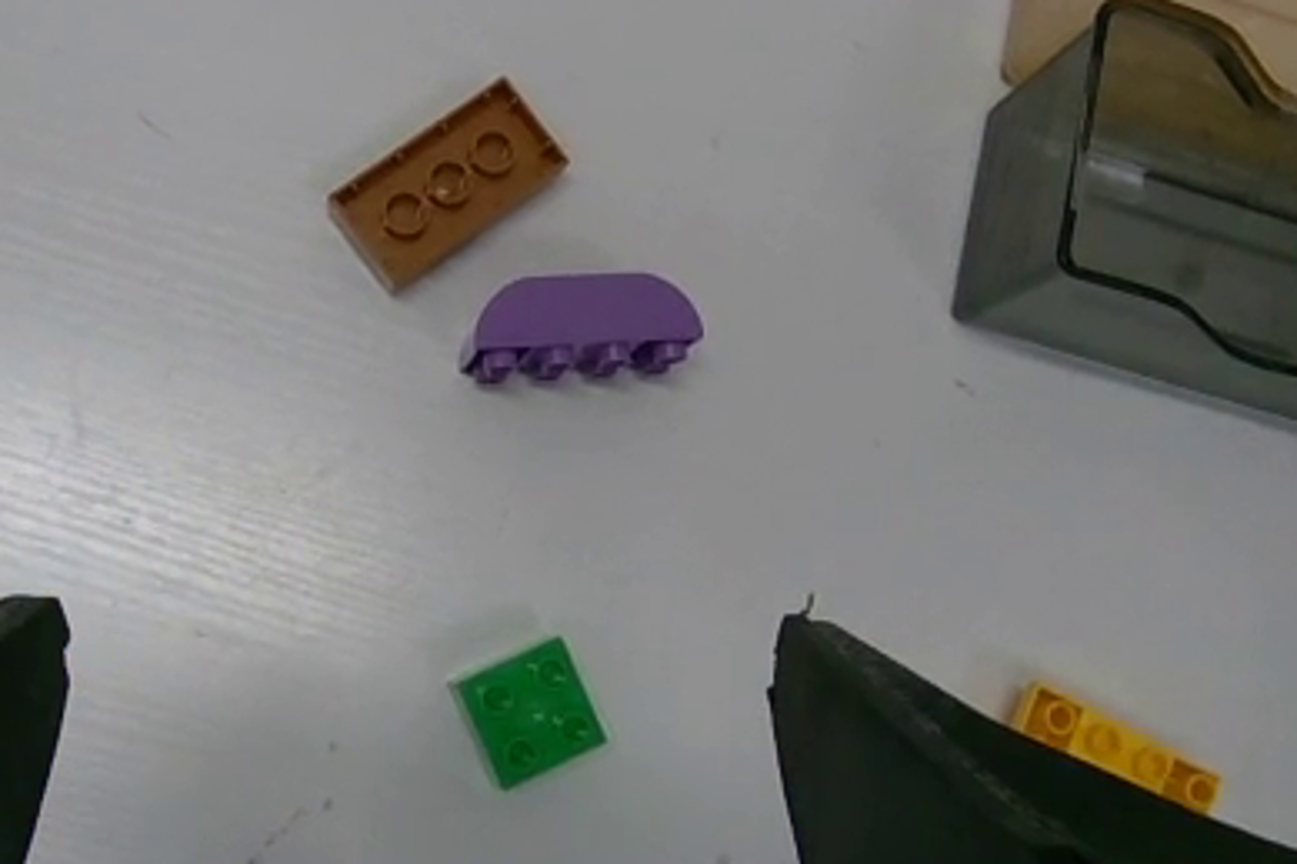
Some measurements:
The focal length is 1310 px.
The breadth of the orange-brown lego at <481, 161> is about thirty-four millimetres.
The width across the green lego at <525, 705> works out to thirty-one millimetres.
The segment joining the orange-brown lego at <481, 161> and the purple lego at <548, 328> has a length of fifty-eight millimetres.
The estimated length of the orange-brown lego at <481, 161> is sixty-five millimetres.
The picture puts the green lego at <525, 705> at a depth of three hundred forty-nine millimetres.
